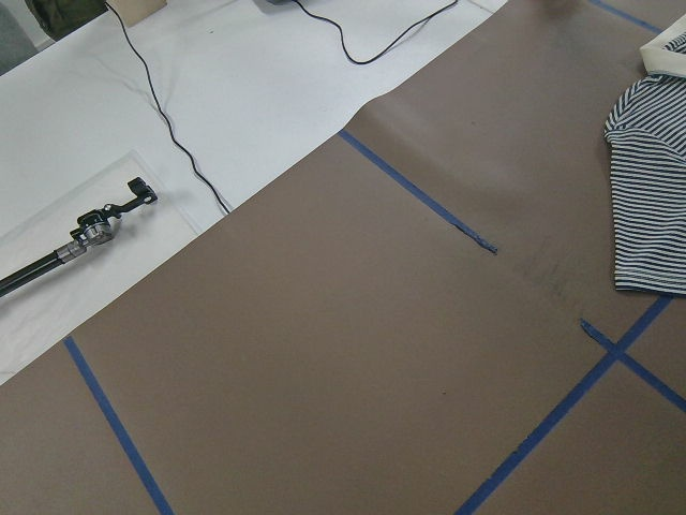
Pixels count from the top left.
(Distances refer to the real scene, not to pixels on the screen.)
The estimated distance from point [629, 179] to point [393, 156] is 26 centimetres.
The vector from point [330, 380] to point [583, 87] has a length of 47 centimetres.
The depth of point [387, 311] is 51 centimetres.
Seen from the camera, point [518, 486] lies at a depth of 42 centimetres.
The camera sees point [302, 210] at a depth of 59 centimetres.
